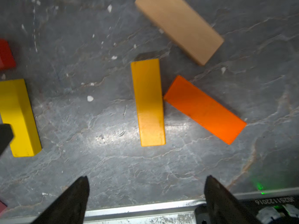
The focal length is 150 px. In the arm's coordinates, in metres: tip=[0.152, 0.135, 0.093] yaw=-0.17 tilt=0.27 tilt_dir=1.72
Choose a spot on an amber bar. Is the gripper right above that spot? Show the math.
Amber bar: pixel (149, 103)
Spot straight below the gripper: (157, 134)
Error right in the picture ≈ -0.010 m
Error up in the picture ≈ 0.034 m
Picture right, in the arm's axes = (cos(yaw), sin(yaw)) = (cos(-0.17), sin(-0.17)) = (0.986, -0.169)
Picture up, in the arm's axes = (-sin(yaw), cos(yaw)) = (0.169, 0.986)
Move = error right × picture right + error up × picture up = -0.010 × (0.986, -0.169) + 0.034 × (0.169, 0.986) = (-0.004, 0.035) m
Target = tip + move = (0.152, 0.135) + (-0.004, 0.035) = (0.148, 0.170) m
Length of the move = √((-0.004)² + 0.035²) = 0.035 m
Lined up (within 0.02 m)? 0.035 ≥ 0.02, so no
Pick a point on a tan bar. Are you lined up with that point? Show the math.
Tan bar: pixel (178, 18)
Spot straight below the gripper: (157, 134)
Error right in the picture ≈ 0.018 m
Error up in the picture ≈ 0.114 m
Picture right, in the arm's axes = (cos(yaw), sin(yaw)) = (cos(-0.17), sin(-0.17)) = (0.986, -0.169)
Picture up, in the arm's axes = (-sin(yaw), cos(yaw)) = (0.169, 0.986)
Move = error right × picture right + error up × picture up = 0.018 × (0.986, -0.169) + 0.114 × (0.169, 0.986) = (0.037, 0.109) m
Target = tip + move = (0.152, 0.135) + (0.037, 0.109) = (0.189, 0.244) m
Length of the move = √(0.037² + 0.109²) = 0.115 m
Lined up (within 0.02 m)? 0.115 ≥ 0.02, so no
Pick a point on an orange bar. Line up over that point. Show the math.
Orange bar: pixel (204, 108)
Spot straight below the gripper: (157, 134)
Error right in the picture ≈ 0.050 m
Error up in the picture ≈ 0.029 m
Picture right, in the arm's axes = (cos(yaw), sin(yaw)) = (cos(-0.17), sin(-0.17)) = (0.986, -0.169)
Picture up, in the arm's axes = (-sin(yaw), cos(yaw)) = (0.169, 0.986)
Move = error right × picture right + error up × picture up = 0.050 × (0.986, -0.169) + 0.029 × (0.169, 0.986) = (0.054, 0.020) m
Target = tip + move = (0.152, 0.135) + (0.054, 0.020) = (0.206, 0.155) m
Length of the move = √(0.054² + 0.020²) = 0.058 m
Lined up already (within 0.02 m)? 0.058 ≥ 0.02, so no
